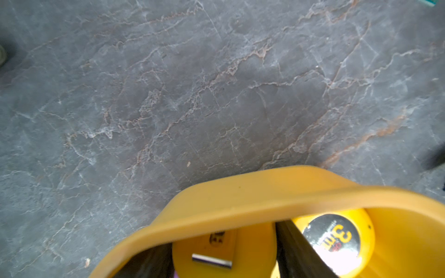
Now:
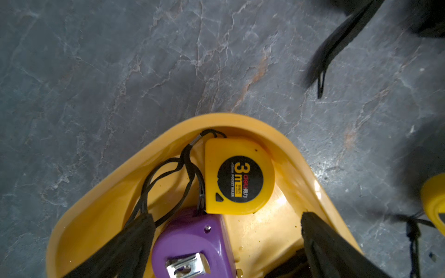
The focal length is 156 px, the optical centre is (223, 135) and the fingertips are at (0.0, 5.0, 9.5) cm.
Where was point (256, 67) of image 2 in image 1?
[387, 122]
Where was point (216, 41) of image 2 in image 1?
[362, 72]
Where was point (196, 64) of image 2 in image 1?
[328, 85]
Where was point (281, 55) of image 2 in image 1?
[418, 123]
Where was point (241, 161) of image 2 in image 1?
[345, 226]
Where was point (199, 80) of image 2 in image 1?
[322, 103]
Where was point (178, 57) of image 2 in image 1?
[313, 66]
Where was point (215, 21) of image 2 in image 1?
[372, 51]
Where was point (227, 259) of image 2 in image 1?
out of view
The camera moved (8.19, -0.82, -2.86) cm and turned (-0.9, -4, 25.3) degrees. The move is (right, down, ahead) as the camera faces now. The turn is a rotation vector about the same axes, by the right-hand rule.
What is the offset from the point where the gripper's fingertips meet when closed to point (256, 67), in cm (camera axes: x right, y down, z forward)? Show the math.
Same point in image 1: (387, 122)
Lens distortion: small
With the camera's turn undone = (387, 122) rotated by (0.9, 4, -25.3) degrees = (388, 41)
Parallax in x = 388 - 256 = 132 px
Pixels from centre = 388 - 223 = 165 px
Depth = (focal length · move right - pixels from centre · move ahead) / parallax = (156 · 8.19 - 165 · (-2.86)) / 132 = (1277.64 - (-471.9)) / 132 = 1749.54 / 132 = 13.3 cm
Right of the camera ≈ 2.8 cm
Down from the camera ≈ -5.4 cm
Offset = (right, down, depth) - fingertips = (2.8, -5.4, 13.3) - (0.0, 5.0, 9.5) = (2.8, -10.4, 3.8) cm
If I closed now, would that point be between the fingertips? no
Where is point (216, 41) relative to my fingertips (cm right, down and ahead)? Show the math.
Same point in image 1: (362, 72)
Lens distortion: small
With the camera's turn undone = (362, 72) rotated by (0.9, 4, -25.3) degrees = (339, 6)
Parallax in x = 339 - 216 = 123 px
Pixels from centre = 339 - 223 = 116 px
Depth = (focal length · move right - pixels from centre · move ahead) / parallax = (156 · 8.19 - 116 · (-2.86)) / 123 = (1277.64 - (-331.76)) / 123 = 1609.4 / 123 = 13.1 cm
Right of the camera ≈ -0.6 cm
Down from the camera ≈ -7.4 cm
Offset = (right, down, depth) - fingertips = (-0.6, -7.4, 13.1) - (0.0, 5.0, 9.5) = (-0.6, -12.4, 3.6) cm
If I closed now, would that point be between the fingertips? no
